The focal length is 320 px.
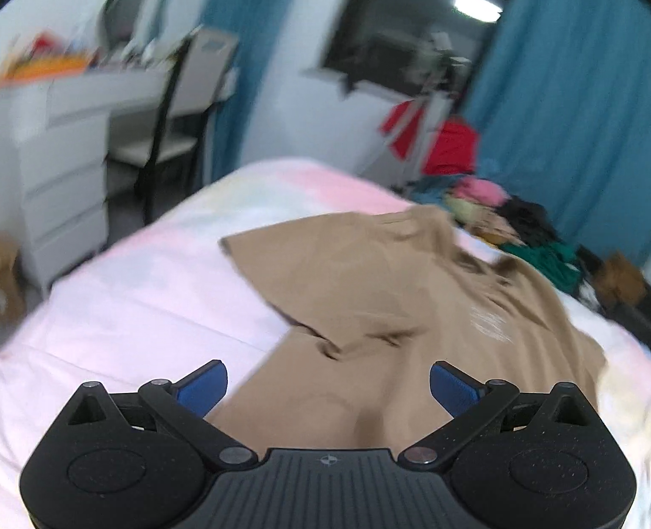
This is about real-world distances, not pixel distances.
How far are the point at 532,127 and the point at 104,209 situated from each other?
1.88 metres

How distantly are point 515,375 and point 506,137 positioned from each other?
1.40 meters

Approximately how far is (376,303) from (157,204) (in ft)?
5.04

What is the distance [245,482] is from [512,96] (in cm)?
165.1

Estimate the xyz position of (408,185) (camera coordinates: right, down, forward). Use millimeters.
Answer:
(337, -323, 1228)

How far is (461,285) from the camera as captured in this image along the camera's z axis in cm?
38.5

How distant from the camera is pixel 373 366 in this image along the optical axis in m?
0.25

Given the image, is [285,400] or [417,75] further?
[417,75]

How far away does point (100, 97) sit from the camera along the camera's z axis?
679mm

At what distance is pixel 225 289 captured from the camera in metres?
0.28

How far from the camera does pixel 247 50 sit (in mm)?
1378

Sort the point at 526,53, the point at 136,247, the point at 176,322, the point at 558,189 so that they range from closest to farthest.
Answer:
the point at 176,322 → the point at 136,247 → the point at 526,53 → the point at 558,189

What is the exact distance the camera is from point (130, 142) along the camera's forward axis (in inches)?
42.07

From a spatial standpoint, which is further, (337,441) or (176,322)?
(176,322)

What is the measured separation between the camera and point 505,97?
1.16 metres

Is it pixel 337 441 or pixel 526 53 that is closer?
pixel 337 441

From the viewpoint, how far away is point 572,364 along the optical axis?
1.074ft

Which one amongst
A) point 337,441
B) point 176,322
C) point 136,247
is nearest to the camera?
point 337,441

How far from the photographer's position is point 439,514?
3.9 cm

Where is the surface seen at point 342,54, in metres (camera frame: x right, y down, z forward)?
(0.084, -1.157, 1.449)

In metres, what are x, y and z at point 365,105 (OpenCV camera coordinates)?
(0.200, -0.813, 1.459)

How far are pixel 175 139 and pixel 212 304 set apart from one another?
1293 millimetres

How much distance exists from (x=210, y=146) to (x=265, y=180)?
1.37 meters
